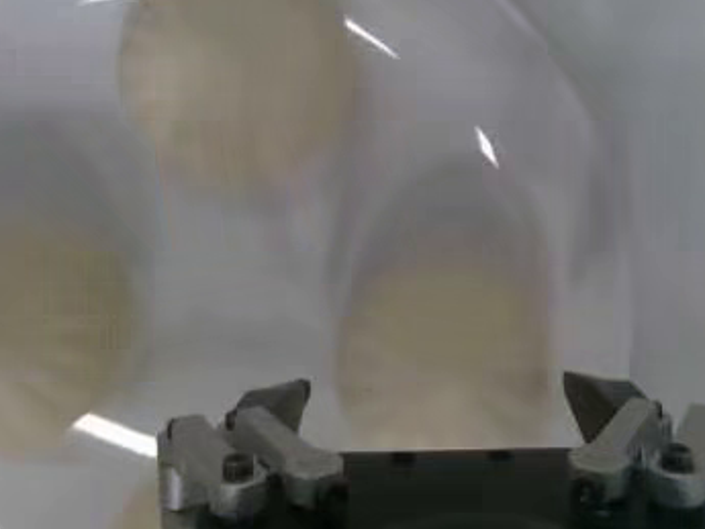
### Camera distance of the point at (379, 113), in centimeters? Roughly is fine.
The point at (379, 113) sits about 25 cm away.

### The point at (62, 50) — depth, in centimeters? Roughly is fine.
25 cm or so.

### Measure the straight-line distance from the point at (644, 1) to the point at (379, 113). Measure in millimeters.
Looks like 123 mm.

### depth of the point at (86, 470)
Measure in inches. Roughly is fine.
10 in, roughly.

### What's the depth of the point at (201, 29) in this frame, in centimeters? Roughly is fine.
25 cm, roughly.

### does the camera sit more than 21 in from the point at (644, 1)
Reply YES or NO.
NO

